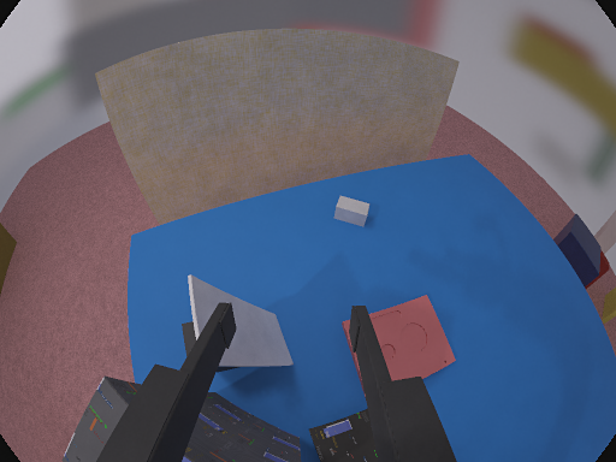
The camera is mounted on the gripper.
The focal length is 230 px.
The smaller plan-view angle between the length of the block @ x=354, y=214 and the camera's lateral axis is 19°.
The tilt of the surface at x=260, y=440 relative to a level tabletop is 90°.
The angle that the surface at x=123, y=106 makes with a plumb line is 0°.
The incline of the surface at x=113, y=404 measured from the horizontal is 0°.
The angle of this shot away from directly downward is 40°.
